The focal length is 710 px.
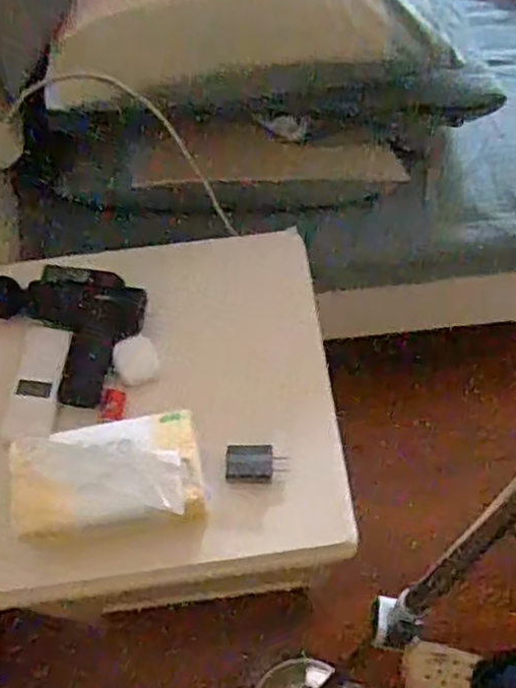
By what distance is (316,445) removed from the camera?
764mm

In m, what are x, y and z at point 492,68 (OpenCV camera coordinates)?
(0.342, -0.401, 1.041)

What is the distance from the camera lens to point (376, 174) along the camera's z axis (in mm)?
930

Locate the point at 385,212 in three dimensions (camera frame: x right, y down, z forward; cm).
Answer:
(17.2, -17.6, 95.9)

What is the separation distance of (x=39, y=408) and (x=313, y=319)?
0.33 metres

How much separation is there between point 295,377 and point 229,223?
0.673 ft

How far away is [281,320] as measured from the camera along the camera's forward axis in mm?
845

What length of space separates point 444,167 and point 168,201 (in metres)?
0.38

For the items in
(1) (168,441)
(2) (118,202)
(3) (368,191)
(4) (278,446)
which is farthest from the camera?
(3) (368,191)

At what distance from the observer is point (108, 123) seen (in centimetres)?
74.4

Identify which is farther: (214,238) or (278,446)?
(214,238)

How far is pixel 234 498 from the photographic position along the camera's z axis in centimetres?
70.8

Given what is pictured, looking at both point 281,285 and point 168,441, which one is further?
point 281,285

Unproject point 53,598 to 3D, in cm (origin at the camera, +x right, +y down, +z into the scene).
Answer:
(-19.7, 24.4, 68.4)

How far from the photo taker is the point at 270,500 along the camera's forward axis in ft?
2.34

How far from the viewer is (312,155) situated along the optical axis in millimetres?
891

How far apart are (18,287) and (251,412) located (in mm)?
291

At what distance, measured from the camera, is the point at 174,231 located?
0.86 metres

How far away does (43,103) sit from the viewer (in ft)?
2.39

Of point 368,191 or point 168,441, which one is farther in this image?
point 368,191

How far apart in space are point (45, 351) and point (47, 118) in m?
0.24

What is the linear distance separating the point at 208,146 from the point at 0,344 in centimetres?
32.2

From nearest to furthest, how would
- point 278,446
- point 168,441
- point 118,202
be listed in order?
point 168,441 < point 278,446 < point 118,202
